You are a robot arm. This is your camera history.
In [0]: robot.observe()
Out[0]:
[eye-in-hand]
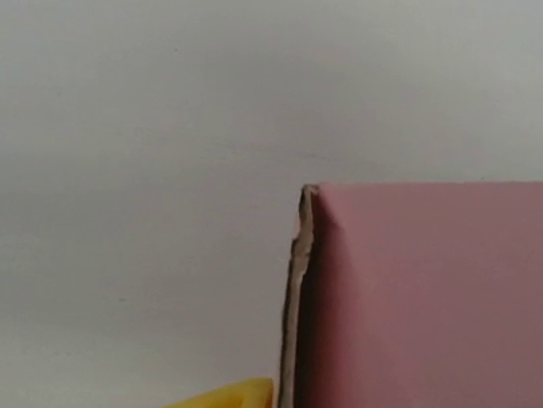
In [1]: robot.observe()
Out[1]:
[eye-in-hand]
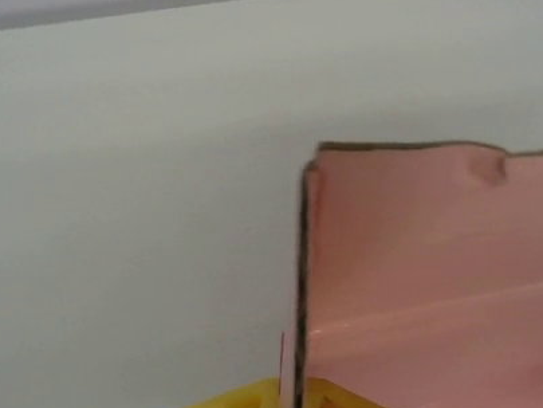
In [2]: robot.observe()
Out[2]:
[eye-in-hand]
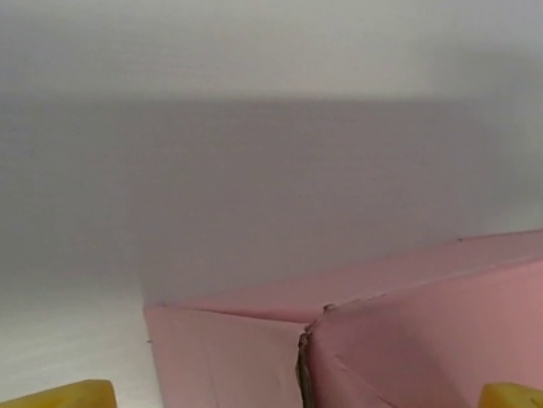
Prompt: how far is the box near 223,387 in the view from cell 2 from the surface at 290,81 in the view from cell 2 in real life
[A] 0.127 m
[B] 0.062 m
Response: [A]

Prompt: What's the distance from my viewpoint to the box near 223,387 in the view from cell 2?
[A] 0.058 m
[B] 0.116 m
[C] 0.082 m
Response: [B]

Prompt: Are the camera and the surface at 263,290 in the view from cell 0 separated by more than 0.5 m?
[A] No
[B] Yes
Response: [A]

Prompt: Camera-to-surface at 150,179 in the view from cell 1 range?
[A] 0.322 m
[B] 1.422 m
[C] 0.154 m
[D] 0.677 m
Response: [A]

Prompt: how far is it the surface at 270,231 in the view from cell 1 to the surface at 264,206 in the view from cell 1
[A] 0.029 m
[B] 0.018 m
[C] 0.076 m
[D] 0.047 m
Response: [B]

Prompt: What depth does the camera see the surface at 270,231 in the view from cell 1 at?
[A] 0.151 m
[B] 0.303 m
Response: [B]

